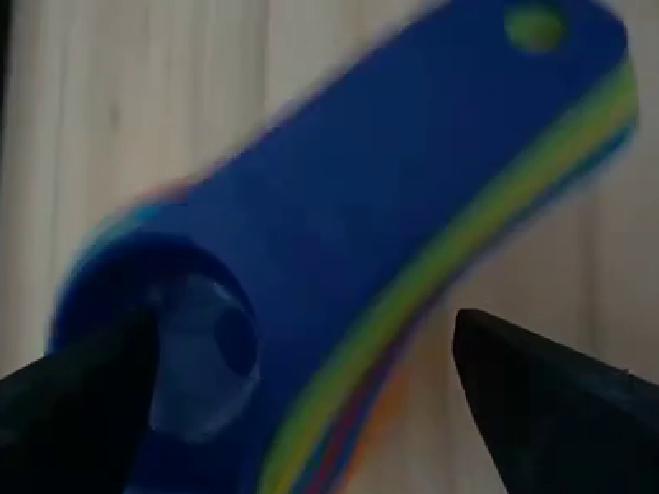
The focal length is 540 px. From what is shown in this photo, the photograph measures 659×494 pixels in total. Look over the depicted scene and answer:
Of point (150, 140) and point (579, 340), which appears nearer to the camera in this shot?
point (579, 340)

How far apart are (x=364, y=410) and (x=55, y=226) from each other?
162 millimetres

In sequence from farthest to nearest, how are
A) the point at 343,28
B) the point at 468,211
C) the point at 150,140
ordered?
the point at 150,140, the point at 343,28, the point at 468,211

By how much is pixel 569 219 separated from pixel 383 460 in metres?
0.082

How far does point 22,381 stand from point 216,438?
4.5cm

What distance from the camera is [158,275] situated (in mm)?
108

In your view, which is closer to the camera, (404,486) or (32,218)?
(404,486)

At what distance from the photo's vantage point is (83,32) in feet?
0.687

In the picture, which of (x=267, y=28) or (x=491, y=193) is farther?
(x=267, y=28)

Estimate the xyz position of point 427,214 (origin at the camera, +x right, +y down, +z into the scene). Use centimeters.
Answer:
(1.6, -0.5, 8.9)

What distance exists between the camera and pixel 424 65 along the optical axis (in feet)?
0.307

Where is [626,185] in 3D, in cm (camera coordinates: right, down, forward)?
(7.3, -1.5, 14.1)

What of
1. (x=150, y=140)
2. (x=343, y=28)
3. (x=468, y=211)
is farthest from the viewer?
(x=150, y=140)

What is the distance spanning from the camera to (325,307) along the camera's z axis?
8.9cm

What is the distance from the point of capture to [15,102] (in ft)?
0.719

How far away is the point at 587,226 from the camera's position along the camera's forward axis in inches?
5.61

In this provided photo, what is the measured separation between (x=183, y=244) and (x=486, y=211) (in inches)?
2.13

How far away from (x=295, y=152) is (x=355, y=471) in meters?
0.103

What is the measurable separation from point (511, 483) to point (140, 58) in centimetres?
18.4

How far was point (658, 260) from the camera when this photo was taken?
13.7 centimetres

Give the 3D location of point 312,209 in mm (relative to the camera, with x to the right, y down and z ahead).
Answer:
(-3, -6, 92)

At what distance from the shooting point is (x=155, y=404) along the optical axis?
0.110 metres

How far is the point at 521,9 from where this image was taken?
3.70 inches
